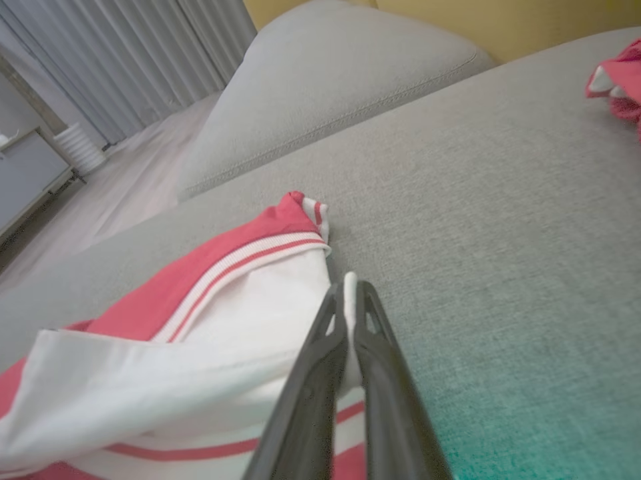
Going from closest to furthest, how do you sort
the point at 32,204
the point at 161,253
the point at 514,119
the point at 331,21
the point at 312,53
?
the point at 514,119
the point at 161,253
the point at 312,53
the point at 331,21
the point at 32,204

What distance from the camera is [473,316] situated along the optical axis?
12.2 centimetres

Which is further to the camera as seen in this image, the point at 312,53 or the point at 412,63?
the point at 312,53

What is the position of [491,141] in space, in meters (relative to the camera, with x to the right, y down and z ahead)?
(0.108, -0.063, 0.205)

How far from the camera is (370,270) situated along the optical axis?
6.34 inches

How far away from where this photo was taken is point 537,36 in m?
0.417

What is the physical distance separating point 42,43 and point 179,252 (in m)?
4.046

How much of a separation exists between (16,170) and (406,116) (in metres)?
2.810

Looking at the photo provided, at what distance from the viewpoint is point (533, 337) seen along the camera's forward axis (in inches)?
4.25

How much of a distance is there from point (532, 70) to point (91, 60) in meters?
3.974

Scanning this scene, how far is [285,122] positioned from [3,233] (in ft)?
7.627

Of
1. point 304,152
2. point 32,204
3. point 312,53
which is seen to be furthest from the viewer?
point 32,204

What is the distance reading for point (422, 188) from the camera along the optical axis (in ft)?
0.634

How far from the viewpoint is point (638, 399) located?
8.4 centimetres

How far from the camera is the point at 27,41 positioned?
3.065 meters

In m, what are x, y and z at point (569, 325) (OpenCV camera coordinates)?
(0.087, 0.030, 0.106)

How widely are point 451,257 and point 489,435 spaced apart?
0.076 m

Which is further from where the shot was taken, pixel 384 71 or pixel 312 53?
pixel 312 53

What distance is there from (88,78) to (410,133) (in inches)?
157.53

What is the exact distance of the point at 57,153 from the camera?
102.25 inches

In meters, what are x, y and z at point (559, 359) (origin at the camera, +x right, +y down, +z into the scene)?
(0.079, 0.039, 0.100)

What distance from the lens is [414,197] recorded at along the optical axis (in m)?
0.190

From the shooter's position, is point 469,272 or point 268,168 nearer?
point 469,272
